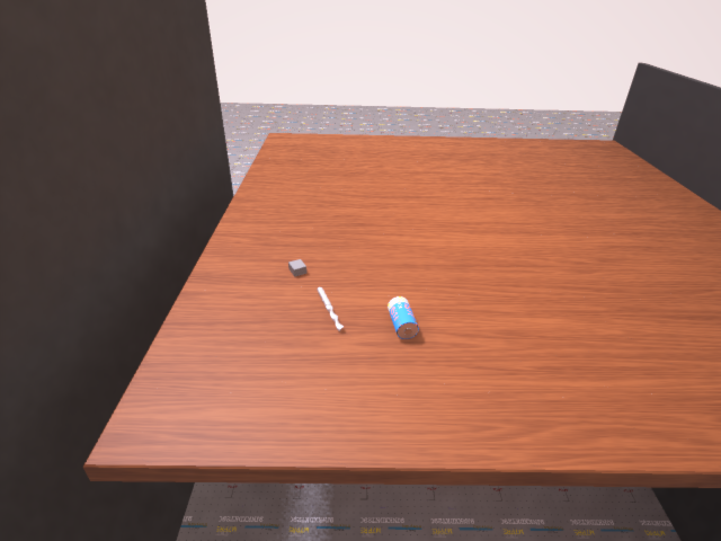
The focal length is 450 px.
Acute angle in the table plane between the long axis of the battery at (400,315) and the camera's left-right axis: 81°
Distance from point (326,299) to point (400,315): 0.131 m
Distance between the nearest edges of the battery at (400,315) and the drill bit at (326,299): 0.073 m
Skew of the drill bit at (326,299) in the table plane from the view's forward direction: 22°
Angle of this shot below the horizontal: 34°
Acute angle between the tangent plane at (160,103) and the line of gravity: 0°
